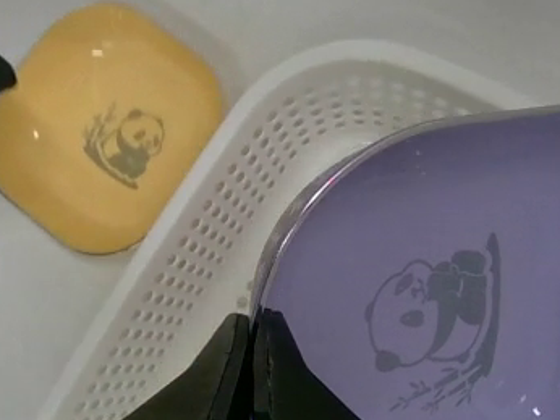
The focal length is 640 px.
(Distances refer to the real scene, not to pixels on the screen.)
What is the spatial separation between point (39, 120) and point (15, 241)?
0.272ft

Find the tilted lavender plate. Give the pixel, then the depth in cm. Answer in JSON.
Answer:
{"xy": [504, 272], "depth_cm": 18.1}

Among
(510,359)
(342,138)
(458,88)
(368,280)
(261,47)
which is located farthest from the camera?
(261,47)

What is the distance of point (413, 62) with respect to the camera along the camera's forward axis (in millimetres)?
309

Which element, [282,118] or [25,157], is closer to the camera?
[282,118]

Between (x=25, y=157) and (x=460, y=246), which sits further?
(x=25, y=157)

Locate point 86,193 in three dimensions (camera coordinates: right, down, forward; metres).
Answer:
(-0.127, -0.011, 0.422)

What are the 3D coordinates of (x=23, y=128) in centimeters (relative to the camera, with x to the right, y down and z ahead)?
(-16.9, -5.4, 42.4)

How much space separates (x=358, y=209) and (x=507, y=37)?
0.275 meters

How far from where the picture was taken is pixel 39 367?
0.411 m

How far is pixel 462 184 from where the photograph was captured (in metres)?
0.171

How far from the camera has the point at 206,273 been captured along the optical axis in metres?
0.377

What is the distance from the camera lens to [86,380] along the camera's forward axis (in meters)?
0.324

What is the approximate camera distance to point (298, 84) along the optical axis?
0.327 meters

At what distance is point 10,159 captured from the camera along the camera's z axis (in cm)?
41.7

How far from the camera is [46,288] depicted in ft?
1.375

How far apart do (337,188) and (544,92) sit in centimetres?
26.9

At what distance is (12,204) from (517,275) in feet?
1.041
